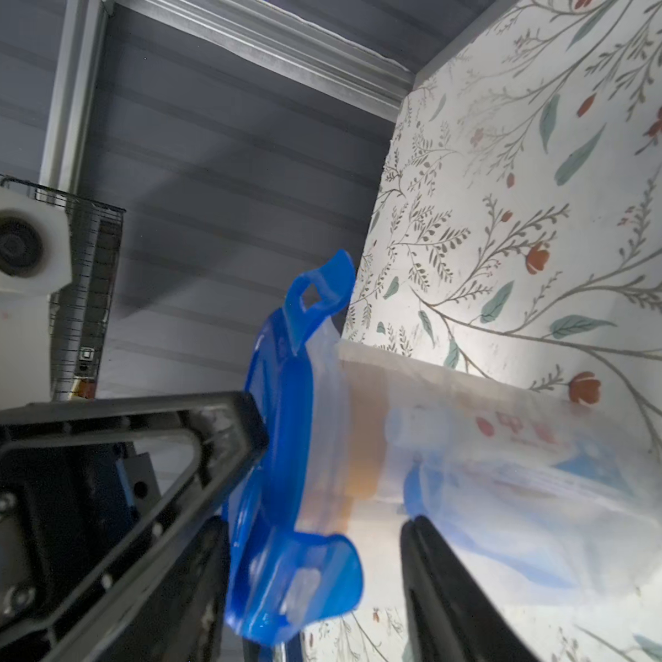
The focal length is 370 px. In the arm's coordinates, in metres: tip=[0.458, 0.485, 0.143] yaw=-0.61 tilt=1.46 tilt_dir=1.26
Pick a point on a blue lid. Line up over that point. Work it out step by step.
Blue lid: at (294, 573)
Spot straight below the gripper: (322, 536)
Gap right in the image: about 0.009 m (measured in the arm's xy plane; from this camera angle, the point appears left of the landing spot)
Gap up in the image: about -0.012 m
Image right, in the arm's axes = (cos(yaw), sin(yaw)) = (cos(-0.61), sin(-0.61)) = (0.820, -0.573)
Image up, in the arm's axes = (-sin(yaw), cos(yaw)) = (0.573, 0.820)
Move = gap right * image right + gap up * image up = 0.009 * (0.820, -0.573) + (-0.012) * (0.573, 0.820) = (0.001, -0.015) m
Target = tip + move = (0.458, 0.485) + (0.001, -0.015) = (0.459, 0.470) m
Length of the move = sqrt(0.001^2 + (-0.015)^2) = 0.015 m
Already lined up (within 0.02 m)? 0.015 < 0.02, so yes
